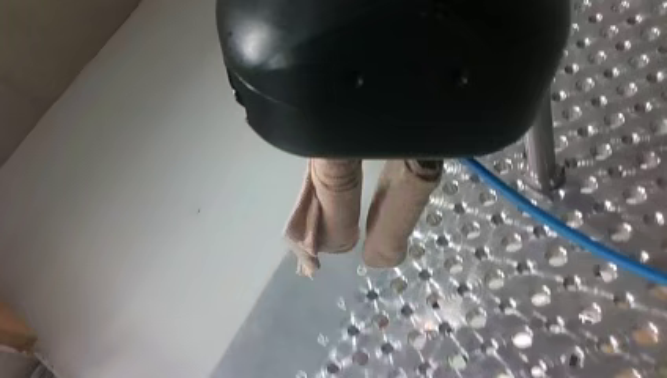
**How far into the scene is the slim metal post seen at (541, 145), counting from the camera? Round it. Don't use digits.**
eight inches

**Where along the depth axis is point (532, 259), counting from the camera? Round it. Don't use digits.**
nine inches

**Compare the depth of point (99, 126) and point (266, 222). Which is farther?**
point (99, 126)

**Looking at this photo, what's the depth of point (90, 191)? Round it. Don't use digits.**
sixty-three inches

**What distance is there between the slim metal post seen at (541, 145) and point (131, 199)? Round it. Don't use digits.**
fifty-eight inches

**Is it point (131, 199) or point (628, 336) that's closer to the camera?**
point (628, 336)

